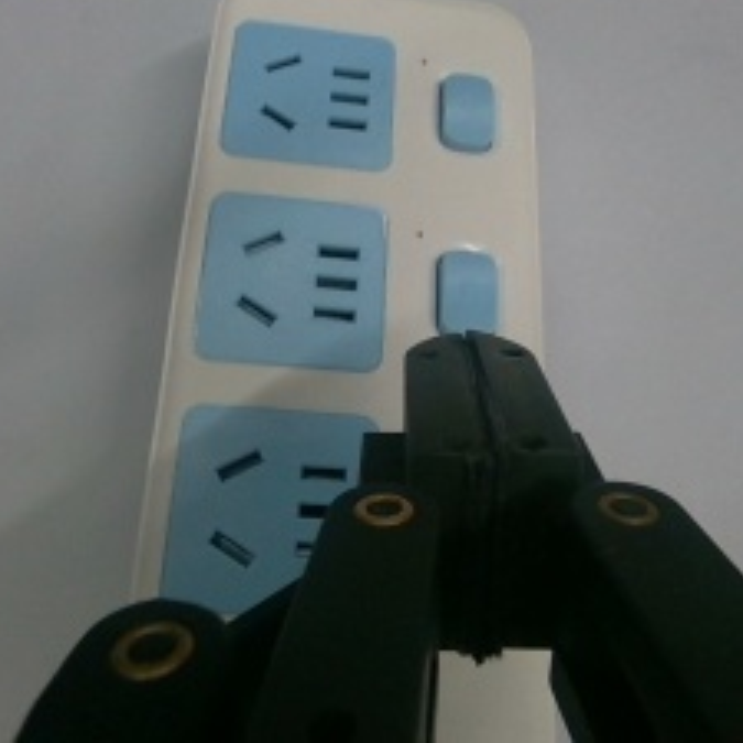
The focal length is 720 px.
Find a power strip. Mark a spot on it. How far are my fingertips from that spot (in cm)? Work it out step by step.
Where the fingertips would meet: pixel (461, 388), depth ≈ 11.2 cm
Power strip: pixel (358, 249), depth ≈ 13.9 cm
Forward = object depth − fingertip depth = 13.9 − 11.2 = 2.7 cm
Right of the fingertips ≈ -1.7 cm
Down from the fingertips ≈ -2.5 cm
Total distance = √(forward² + right² + down²) = √(2.7² + (-1.7)² + (-2.5)²) = 4.1 cm
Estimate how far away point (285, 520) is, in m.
0.121
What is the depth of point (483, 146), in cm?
15.0
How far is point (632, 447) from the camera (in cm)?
16.5
